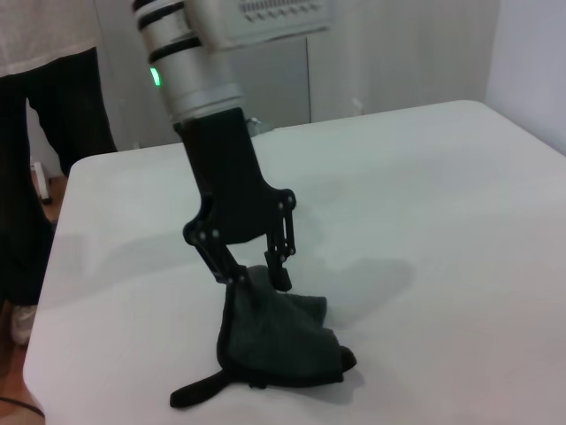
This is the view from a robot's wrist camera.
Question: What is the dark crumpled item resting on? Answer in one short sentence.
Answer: It is resting on a white table.

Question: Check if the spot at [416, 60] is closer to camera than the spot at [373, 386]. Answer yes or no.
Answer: No.

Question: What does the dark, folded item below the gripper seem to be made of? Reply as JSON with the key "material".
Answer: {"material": "fabric"}

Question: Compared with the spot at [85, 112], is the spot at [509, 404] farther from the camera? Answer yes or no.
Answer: No.

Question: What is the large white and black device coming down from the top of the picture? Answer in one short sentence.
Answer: It is a robot arm with a black gripper.

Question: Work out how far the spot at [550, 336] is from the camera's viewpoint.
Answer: Around 412 mm.

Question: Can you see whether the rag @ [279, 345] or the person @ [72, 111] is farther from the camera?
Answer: The person.

